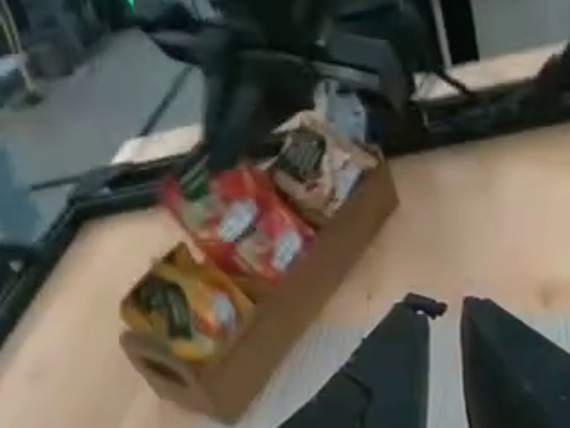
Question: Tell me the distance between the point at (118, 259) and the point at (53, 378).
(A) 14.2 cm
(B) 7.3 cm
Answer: A

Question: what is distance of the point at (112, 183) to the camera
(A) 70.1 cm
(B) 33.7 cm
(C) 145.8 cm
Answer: A

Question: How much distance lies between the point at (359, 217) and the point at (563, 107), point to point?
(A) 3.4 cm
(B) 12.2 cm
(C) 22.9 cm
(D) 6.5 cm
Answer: C

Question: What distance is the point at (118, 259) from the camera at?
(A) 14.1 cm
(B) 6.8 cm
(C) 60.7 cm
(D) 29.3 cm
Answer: C

